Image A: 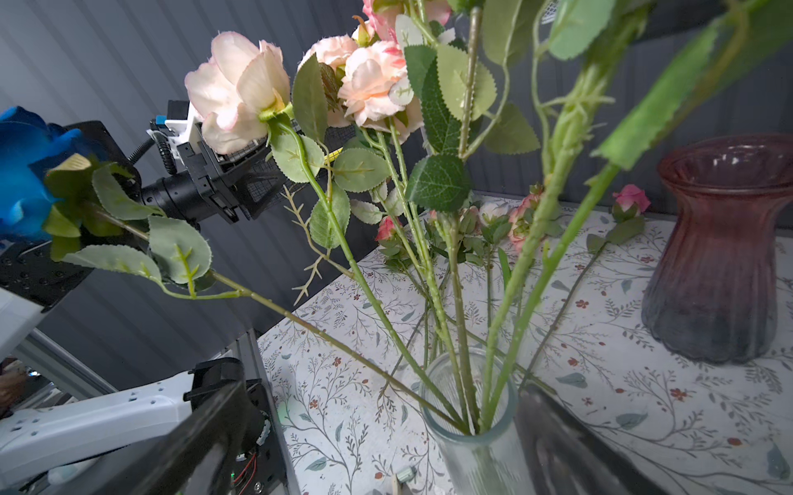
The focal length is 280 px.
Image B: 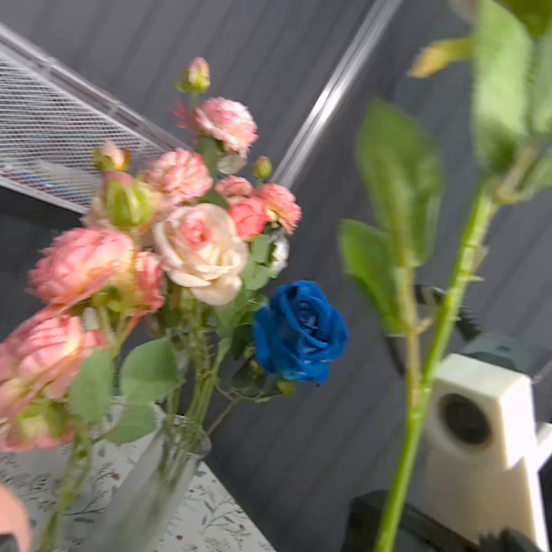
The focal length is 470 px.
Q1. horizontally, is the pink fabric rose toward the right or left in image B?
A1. Left.

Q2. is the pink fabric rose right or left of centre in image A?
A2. Left.

